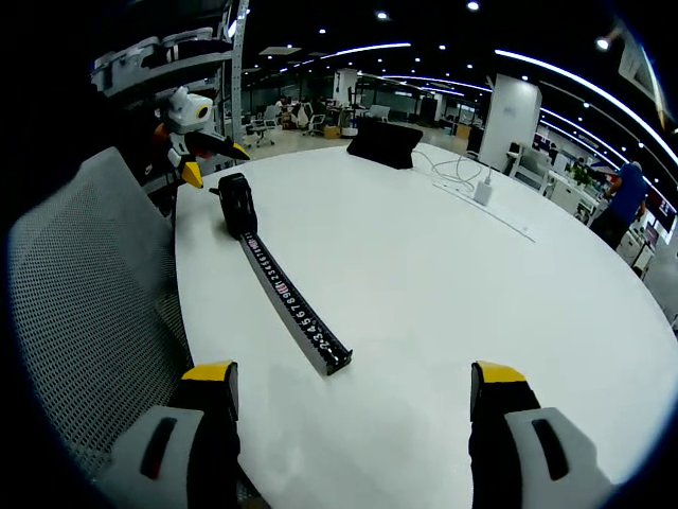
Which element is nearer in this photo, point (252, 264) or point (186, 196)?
point (252, 264)

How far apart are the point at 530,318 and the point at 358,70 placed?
6997mm

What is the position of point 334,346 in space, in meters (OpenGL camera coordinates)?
(-0.011, -0.071, -0.180)

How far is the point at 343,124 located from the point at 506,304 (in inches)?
206.70

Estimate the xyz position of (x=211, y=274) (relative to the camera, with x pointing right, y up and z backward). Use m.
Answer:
(-0.174, -0.016, -0.251)

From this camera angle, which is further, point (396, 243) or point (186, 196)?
point (186, 196)

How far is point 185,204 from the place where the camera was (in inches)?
15.95

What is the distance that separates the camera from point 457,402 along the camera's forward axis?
15.2cm

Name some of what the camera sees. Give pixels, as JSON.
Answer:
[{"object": "mesh chair", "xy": [95, 276]}]

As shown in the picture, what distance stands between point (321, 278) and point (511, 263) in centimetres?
30.7

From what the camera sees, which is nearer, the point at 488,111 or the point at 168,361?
the point at 168,361

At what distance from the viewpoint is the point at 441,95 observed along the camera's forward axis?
4.73 metres

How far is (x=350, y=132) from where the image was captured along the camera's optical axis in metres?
4.35

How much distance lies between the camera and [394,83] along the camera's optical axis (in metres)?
4.81

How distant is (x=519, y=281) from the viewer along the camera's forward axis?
10.71 inches

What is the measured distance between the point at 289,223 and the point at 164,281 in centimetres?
21.6

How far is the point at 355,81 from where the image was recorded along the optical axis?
471.8cm

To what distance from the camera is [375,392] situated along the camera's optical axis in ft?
0.53
